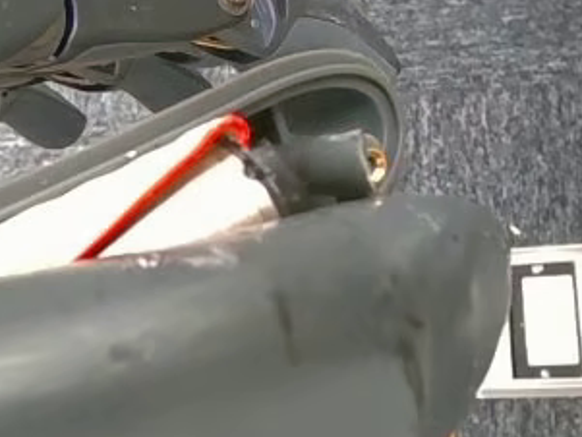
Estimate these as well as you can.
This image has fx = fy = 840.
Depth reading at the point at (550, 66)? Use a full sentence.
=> Seen from the camera, the point at (550, 66) lies at a depth of 70.2 cm.
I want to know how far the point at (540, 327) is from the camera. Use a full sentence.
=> The estimated depth of the point at (540, 327) from the camera is 65.3 cm.
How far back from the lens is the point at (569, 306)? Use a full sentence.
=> The distance from the camera to the point at (569, 306) is 65.5 cm.
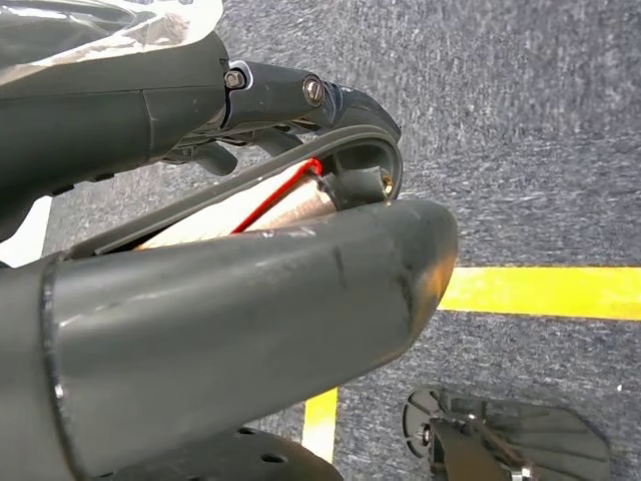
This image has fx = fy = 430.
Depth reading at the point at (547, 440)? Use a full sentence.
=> Seen from the camera, the point at (547, 440) lies at a depth of 47.4 cm.
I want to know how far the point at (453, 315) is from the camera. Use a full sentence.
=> The estimated depth of the point at (453, 315) from the camera is 57.8 cm.
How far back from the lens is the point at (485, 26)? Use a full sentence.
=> The distance from the camera to the point at (485, 26) is 60.7 cm.
